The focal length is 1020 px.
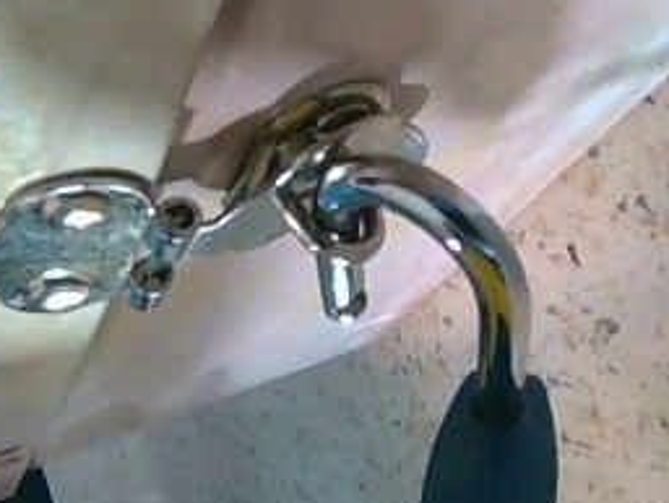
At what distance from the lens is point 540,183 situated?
0.144 m

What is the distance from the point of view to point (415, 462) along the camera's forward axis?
0.210m

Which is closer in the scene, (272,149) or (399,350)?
(272,149)

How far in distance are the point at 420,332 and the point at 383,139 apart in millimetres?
111

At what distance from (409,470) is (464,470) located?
0.129 meters

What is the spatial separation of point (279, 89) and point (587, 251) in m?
0.075

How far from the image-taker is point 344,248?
3.43 inches

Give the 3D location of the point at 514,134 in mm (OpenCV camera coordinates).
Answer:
(21, -14, 119)

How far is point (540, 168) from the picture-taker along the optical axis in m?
0.137

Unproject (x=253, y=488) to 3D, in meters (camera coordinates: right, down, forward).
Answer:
(-0.023, 0.069, 0.304)

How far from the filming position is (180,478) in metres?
0.372

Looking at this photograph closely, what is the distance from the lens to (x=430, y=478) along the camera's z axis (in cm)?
8.6

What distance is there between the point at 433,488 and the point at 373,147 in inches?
1.14

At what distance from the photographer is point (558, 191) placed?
5.74 inches

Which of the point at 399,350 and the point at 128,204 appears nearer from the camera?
the point at 128,204

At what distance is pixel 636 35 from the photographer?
105 millimetres

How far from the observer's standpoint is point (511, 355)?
8.5 cm

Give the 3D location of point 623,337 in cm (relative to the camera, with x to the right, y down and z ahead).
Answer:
(4.1, 1.2, 14.2)

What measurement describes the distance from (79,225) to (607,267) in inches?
3.24

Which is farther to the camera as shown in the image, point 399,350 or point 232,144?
point 399,350
